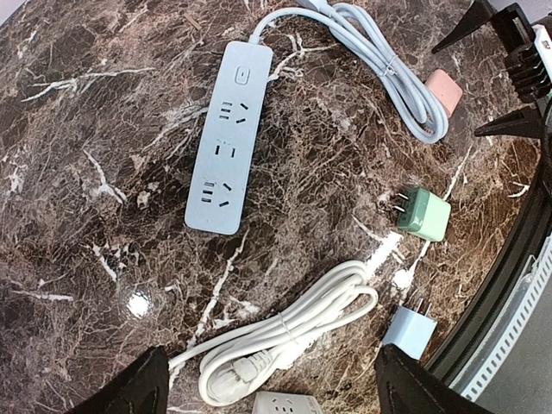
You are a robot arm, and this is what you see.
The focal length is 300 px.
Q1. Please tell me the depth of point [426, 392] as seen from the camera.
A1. 5.8 centimeters

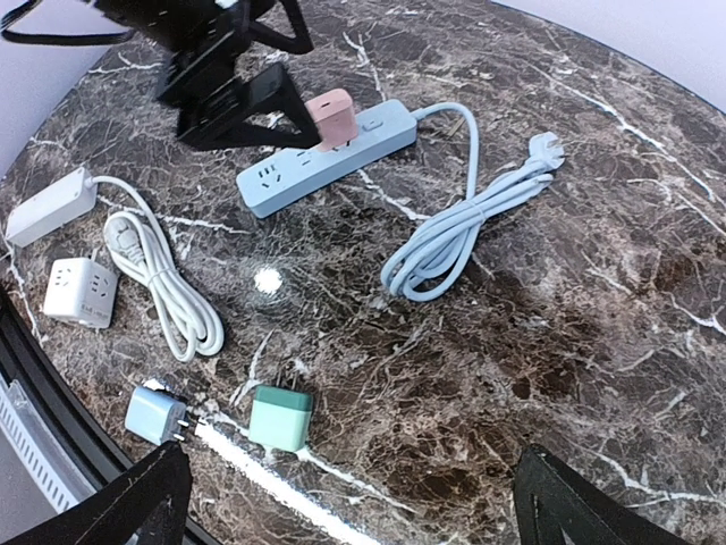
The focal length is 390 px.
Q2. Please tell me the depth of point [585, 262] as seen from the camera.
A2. 29.8 centimeters

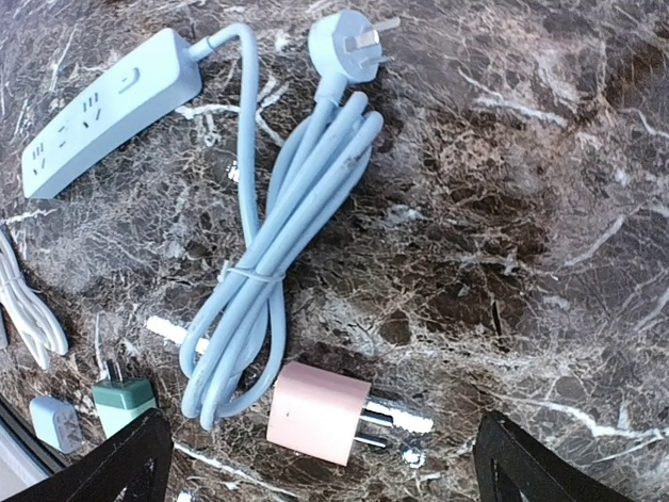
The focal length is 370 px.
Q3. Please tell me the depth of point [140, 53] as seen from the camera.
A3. 17.7 centimeters

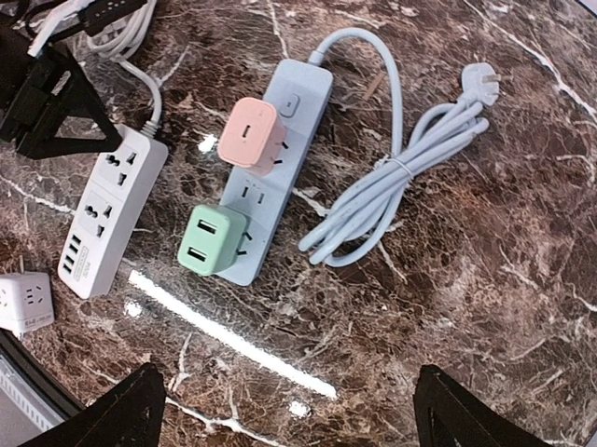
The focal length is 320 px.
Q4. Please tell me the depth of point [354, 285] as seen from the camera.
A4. 24.6 centimeters

